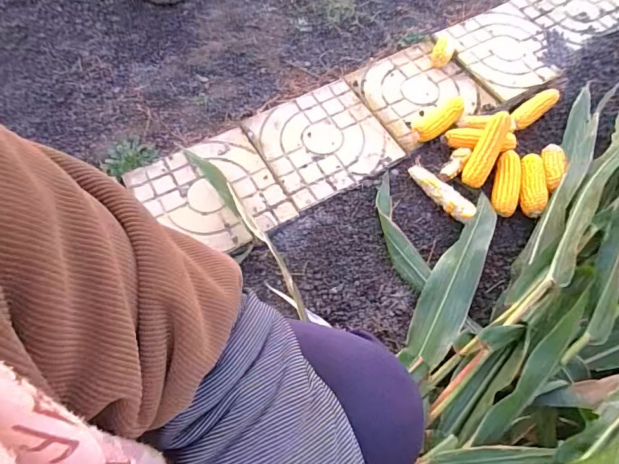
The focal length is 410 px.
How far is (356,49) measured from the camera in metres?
1.102

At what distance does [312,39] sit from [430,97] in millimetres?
362

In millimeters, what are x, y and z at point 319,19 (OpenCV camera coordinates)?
(28, -596, 1154)

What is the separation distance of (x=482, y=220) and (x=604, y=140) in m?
0.411

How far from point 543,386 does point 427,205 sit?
407 millimetres

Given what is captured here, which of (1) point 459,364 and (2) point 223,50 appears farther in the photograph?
(2) point 223,50

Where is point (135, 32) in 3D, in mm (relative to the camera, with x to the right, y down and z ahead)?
(-477, -549, 1129)

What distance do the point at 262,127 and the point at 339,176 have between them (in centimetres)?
22.4

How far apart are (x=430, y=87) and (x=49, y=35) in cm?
103.3

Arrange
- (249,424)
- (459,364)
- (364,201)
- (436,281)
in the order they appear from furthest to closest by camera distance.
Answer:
(364,201)
(436,281)
(459,364)
(249,424)

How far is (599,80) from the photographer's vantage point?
103.4 centimetres

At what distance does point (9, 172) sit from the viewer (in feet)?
0.539

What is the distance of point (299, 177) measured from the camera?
90.8cm

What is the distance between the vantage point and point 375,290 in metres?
0.793

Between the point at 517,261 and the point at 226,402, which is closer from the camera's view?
the point at 226,402

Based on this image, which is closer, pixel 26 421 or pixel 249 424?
pixel 26 421

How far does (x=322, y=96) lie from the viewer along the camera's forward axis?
3.299 feet

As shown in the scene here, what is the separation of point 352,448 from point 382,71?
0.974 m

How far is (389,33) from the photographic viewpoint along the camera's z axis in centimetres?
113.1

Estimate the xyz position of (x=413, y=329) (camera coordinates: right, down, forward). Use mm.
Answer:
(185, 174, 735)

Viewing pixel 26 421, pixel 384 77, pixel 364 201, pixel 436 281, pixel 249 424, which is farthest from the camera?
pixel 384 77

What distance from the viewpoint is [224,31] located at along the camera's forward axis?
111.7 centimetres

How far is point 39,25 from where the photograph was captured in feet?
3.692
